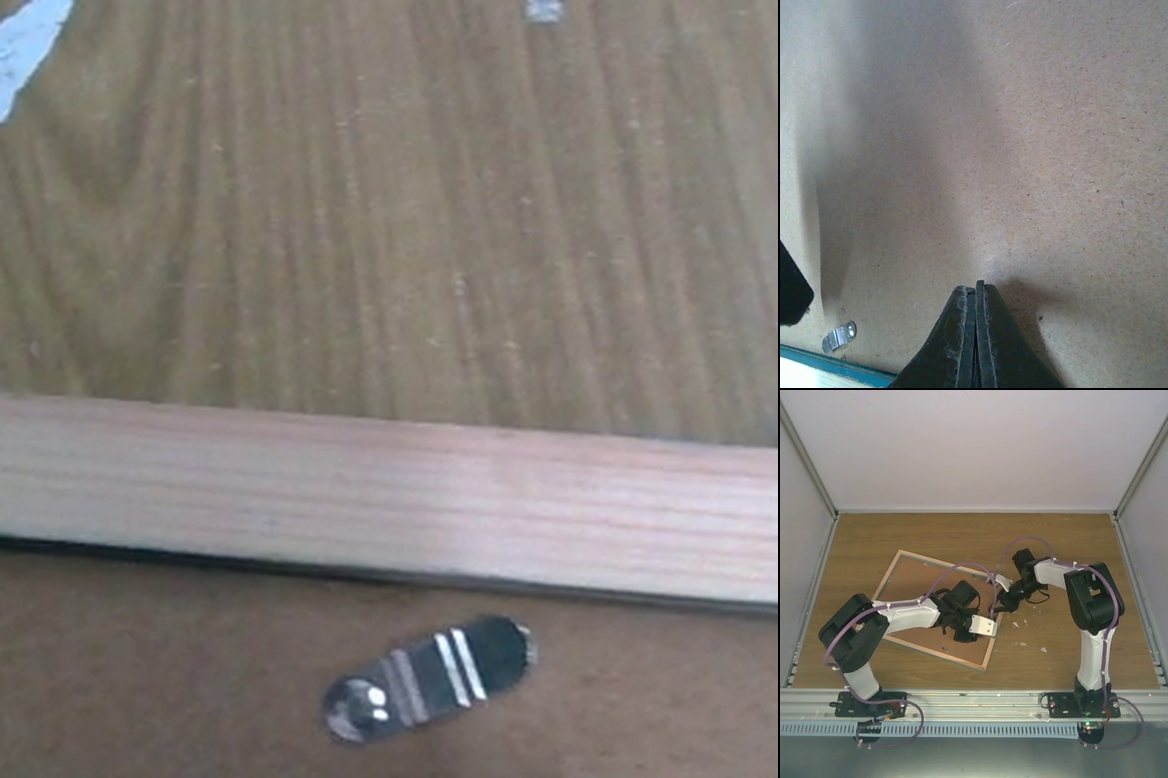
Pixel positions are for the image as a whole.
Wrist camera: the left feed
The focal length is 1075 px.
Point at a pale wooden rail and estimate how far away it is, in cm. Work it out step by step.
Position in the image: (493, 500)
Opposite edges: (538, 589), (549, 436)
Apparent size = √((549 - 538)² + (589 - 436)²) = 153 px
True size ≈ 1.5 cm
Distance = focal length · true size / apparent size = 1075 · 1.5 / 153 = 10.5 cm
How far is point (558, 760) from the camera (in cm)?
10.8
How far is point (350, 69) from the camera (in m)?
0.13
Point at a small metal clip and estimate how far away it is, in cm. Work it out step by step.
Position in the image: (424, 675)
Opposite edges: (326, 718), (530, 640)
Apparent size = √((530 - 326)² + (718 - 640)²) = 218 px
True size ≈ 2.3 cm
Distance = focal length · true size / apparent size = 1075 · 2.3 / 218 = 11.3 cm
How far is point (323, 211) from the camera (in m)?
0.13
